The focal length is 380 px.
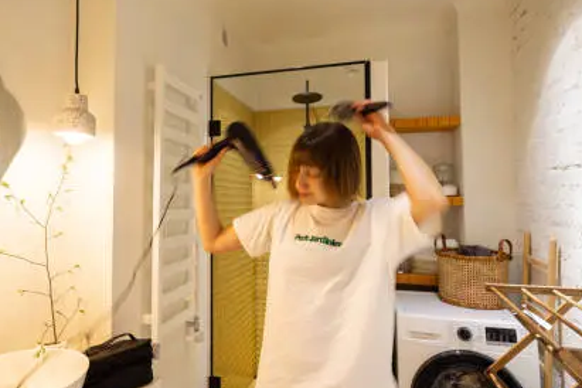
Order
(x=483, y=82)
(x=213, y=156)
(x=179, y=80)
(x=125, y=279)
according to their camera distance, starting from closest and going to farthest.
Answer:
(x=213, y=156) < (x=125, y=279) < (x=179, y=80) < (x=483, y=82)

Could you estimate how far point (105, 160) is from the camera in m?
1.22

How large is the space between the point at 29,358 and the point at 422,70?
274 centimetres

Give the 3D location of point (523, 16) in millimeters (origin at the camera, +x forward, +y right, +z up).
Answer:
(2220, 1308, 1022)

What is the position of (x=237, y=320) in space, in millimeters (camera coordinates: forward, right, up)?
(2291, -335, -751)

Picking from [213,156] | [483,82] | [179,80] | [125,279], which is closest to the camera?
[213,156]

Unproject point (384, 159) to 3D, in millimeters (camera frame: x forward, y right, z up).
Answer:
(1882, 444, 176)

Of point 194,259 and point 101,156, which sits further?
point 194,259

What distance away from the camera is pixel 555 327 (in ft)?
6.29

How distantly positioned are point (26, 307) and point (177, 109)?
907mm

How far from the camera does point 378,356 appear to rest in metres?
0.98

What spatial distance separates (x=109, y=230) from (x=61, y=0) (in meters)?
0.83

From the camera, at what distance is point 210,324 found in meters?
2.09

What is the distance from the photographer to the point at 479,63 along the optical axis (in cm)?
242

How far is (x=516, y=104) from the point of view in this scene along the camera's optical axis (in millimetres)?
2364

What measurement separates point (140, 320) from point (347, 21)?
90.2 inches

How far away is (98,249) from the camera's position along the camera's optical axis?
123 cm

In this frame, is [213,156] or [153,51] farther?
[153,51]

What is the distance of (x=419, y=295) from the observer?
7.95 ft

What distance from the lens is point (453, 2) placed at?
2.40 metres

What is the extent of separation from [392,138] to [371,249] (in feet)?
0.94

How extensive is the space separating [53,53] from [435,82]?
2414mm
